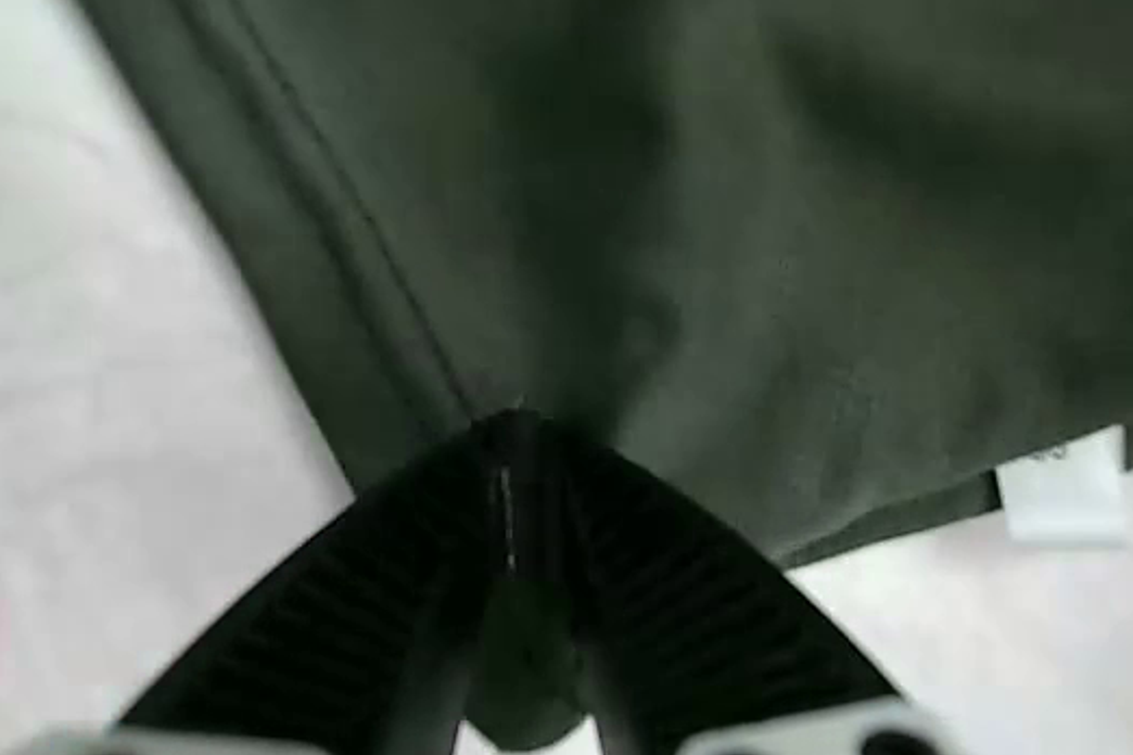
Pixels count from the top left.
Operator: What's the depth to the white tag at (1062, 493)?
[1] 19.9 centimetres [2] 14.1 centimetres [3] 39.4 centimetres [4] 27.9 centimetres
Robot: [2]
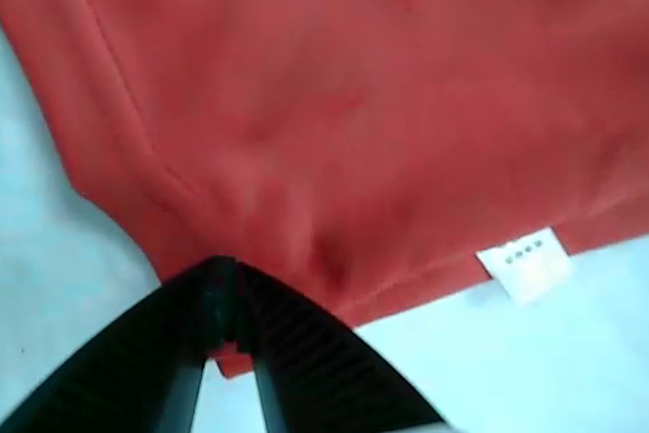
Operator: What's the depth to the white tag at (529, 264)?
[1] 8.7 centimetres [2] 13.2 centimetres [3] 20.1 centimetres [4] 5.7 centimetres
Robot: [2]
